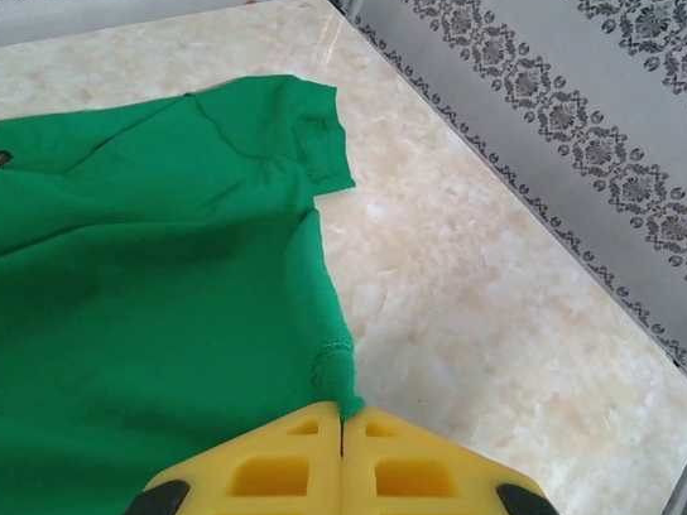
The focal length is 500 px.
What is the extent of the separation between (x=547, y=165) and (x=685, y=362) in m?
0.292

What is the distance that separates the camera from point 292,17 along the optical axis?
0.632 m

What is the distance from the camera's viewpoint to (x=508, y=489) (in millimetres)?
63

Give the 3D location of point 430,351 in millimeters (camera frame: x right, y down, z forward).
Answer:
(77, 84, 447)

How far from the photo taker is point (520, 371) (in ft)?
1.536

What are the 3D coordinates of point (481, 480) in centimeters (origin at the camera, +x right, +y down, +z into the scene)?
(1.8, 2.9, 6.5)

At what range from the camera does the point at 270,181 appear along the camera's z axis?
45.6cm

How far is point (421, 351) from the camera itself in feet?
1.457

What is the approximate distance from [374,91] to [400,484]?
0.589 m

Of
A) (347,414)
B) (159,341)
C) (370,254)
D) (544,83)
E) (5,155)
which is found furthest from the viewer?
(544,83)

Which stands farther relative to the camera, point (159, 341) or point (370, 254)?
point (370, 254)

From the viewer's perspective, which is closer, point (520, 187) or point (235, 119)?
point (235, 119)

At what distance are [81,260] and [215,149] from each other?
0.166m

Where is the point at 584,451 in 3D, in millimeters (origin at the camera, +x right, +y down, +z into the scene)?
(216, 174, 447)

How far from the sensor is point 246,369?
35.6cm

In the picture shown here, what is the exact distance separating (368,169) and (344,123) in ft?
0.223

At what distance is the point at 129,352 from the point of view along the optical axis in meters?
0.339

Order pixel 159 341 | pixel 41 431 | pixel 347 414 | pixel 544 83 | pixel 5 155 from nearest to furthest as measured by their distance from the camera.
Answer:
pixel 347 414 < pixel 41 431 < pixel 159 341 < pixel 5 155 < pixel 544 83

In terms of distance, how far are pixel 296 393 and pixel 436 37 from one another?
523 millimetres

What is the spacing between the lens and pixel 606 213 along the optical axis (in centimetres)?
59.8

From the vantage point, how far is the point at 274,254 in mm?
415

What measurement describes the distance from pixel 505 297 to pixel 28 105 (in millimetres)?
487

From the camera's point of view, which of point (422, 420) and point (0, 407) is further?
point (422, 420)
